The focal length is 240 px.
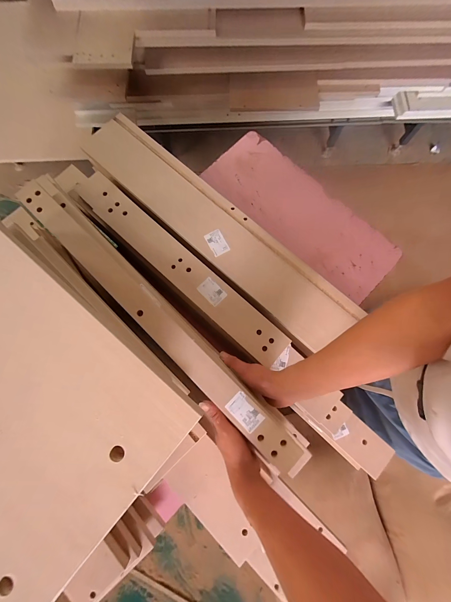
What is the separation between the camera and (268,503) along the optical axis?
13.36 inches

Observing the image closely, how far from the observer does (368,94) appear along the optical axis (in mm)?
1073

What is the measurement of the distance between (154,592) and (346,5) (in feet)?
8.024

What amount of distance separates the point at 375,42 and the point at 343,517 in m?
1.747

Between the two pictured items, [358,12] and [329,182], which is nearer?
[358,12]

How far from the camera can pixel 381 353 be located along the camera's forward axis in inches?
13.54

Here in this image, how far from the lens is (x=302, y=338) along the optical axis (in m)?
0.511

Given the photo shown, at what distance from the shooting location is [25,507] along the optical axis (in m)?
0.186

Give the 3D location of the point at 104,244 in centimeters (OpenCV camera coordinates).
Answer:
(-23.9, -11.1, 47.5)

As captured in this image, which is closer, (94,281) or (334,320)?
(94,281)

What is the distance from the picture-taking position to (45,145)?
1.235 metres

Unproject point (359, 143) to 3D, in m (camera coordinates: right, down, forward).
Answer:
(0.820, -0.959, 1.475)

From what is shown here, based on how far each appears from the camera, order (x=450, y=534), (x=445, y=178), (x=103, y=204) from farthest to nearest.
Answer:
1. (x=445, y=178)
2. (x=450, y=534)
3. (x=103, y=204)

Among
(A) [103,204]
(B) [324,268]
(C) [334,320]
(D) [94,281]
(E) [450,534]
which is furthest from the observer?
(E) [450,534]

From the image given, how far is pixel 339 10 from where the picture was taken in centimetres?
85.2

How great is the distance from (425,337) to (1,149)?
5.960 feet

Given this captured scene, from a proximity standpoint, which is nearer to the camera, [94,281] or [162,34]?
[94,281]

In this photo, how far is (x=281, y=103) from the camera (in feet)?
3.444

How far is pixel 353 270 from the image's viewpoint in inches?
26.30

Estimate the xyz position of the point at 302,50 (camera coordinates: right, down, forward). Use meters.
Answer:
(0.287, -0.930, 0.898)

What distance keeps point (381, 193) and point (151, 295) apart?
1.724 m

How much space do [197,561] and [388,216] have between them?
213.5cm

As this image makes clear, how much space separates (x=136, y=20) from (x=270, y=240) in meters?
1.159
